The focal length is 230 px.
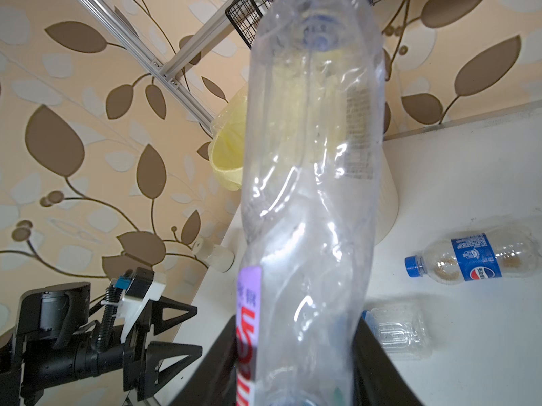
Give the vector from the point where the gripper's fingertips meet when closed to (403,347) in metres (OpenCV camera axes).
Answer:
(0.184, 0.148, 0.220)

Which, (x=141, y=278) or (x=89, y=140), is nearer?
(x=141, y=278)

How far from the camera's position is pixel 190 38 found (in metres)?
0.611

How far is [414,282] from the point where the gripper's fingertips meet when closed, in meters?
0.357

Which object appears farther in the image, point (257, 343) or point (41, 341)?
point (41, 341)

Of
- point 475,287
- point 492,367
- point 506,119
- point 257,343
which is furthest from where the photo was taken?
point 506,119

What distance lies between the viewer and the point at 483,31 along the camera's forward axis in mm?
347

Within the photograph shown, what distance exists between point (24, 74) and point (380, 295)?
86.5 centimetres

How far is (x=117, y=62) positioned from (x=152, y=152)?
24.2 cm

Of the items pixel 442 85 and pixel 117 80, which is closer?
pixel 442 85

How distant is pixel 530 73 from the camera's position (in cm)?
35.9

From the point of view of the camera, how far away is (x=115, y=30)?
2.199 ft

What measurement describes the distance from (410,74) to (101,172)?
78.6 centimetres

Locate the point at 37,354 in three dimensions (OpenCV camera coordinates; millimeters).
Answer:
(-297, 182, 333)

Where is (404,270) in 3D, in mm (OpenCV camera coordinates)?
(234, 110, 378)

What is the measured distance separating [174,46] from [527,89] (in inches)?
32.59

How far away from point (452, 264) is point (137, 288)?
1.488 feet

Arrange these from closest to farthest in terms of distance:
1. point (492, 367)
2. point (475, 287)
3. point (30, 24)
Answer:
point (492, 367)
point (475, 287)
point (30, 24)

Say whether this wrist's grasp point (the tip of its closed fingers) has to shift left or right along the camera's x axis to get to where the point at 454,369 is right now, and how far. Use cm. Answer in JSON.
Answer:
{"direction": "right", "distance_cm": 23.0}

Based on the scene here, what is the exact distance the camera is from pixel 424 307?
1.089ft

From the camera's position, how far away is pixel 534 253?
0.246 meters

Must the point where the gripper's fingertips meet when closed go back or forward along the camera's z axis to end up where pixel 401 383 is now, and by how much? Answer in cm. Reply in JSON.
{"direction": "back", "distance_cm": 3.8}

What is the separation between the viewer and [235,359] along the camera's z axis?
0.084m

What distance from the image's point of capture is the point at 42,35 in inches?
22.98

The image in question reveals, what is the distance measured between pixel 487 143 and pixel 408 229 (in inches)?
8.59

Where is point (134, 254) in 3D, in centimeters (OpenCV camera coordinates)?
(-38.2, 13.6, 69.6)

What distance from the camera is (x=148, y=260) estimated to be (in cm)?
72.0
